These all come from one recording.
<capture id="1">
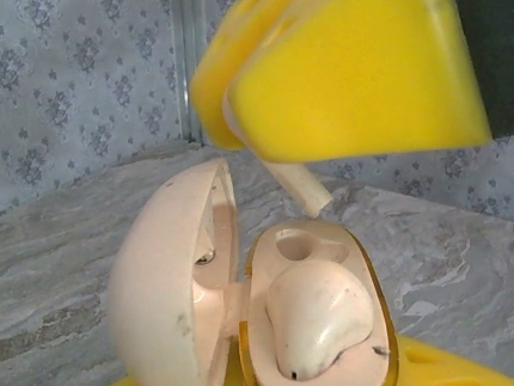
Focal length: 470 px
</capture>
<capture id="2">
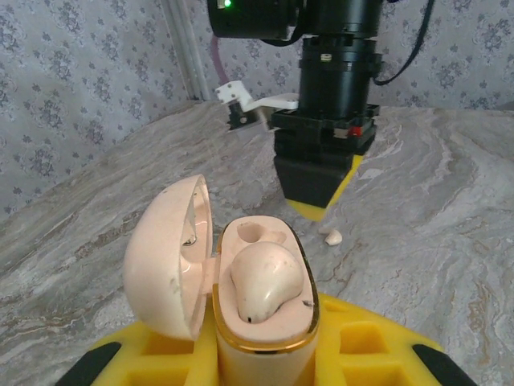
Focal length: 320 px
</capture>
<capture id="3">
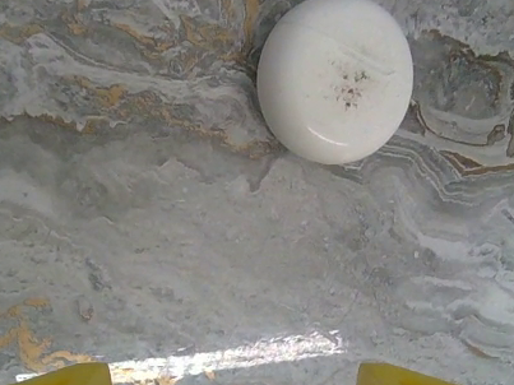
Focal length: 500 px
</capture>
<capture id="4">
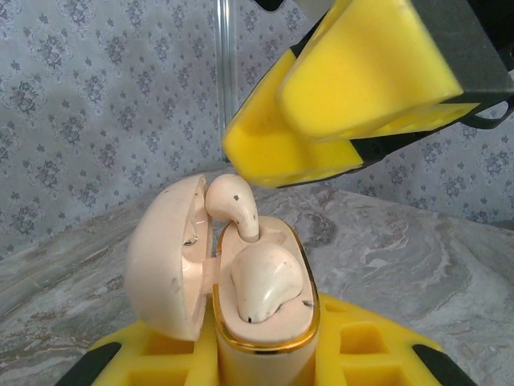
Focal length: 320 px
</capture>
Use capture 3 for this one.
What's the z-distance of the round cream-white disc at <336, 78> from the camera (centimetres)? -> 14.1
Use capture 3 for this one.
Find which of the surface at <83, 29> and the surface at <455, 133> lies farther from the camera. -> surface at <455, 133>
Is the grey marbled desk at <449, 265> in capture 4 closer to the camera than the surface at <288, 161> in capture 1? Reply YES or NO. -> NO
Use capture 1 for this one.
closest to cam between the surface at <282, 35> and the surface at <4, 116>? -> surface at <282, 35>
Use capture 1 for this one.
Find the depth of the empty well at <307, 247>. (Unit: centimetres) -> 8.7
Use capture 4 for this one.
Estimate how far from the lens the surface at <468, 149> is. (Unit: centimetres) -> 62.9
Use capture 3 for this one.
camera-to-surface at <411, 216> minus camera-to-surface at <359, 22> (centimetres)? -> 4.5
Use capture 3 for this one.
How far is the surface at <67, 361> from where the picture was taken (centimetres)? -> 14.3
